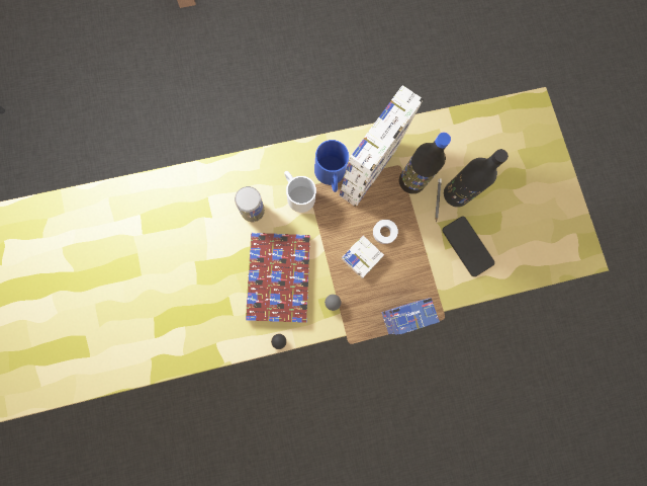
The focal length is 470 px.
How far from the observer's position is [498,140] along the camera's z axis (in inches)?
53.59

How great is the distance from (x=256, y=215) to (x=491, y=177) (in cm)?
58.4

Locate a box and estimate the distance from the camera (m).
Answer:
(362,256), 1.255 m

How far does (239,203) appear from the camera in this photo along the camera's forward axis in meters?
1.169

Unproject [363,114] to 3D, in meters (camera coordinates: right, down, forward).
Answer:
(0.187, -0.599, 2.220)

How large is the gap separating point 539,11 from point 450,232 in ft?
5.600

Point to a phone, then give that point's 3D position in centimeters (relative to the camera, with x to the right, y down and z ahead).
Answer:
(468, 246), at (39.6, 1.0, 129.3)

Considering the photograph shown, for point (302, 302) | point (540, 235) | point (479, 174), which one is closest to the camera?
point (479, 174)

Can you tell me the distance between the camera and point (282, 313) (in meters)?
1.225

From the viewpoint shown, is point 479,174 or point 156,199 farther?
point 156,199

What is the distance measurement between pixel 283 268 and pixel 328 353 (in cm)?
88.3

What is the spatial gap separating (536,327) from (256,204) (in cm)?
150.3

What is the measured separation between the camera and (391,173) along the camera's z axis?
1328mm

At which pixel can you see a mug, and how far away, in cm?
(300,192), 130.2 cm

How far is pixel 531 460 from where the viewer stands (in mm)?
1982

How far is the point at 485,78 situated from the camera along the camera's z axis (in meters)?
2.282

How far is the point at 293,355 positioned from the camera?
2012 mm

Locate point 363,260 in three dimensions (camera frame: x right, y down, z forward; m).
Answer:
(0.106, 0.047, 1.254)

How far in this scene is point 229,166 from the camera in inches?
51.60
